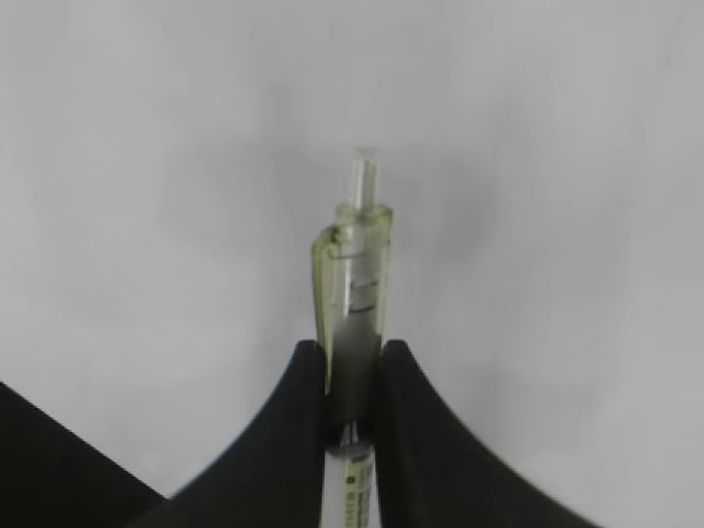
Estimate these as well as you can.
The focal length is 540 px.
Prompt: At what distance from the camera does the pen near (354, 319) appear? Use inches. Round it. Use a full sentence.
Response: The distance from the camera to the pen near (354, 319) is 4 in.

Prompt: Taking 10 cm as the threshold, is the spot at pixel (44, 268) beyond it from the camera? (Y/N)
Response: Y.

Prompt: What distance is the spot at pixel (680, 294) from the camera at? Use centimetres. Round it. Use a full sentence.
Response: The spot at pixel (680, 294) sits 16 cm from the camera.

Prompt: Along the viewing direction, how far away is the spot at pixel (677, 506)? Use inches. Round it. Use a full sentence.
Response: The distance between the lens and the spot at pixel (677, 506) is 8 in.

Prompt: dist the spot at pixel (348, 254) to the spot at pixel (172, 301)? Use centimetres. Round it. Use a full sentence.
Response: The segment joining the spot at pixel (348, 254) and the spot at pixel (172, 301) has a length of 9 cm.

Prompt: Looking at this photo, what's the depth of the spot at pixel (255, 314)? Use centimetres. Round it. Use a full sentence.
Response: The distance from the camera to the spot at pixel (255, 314) is 17 cm.

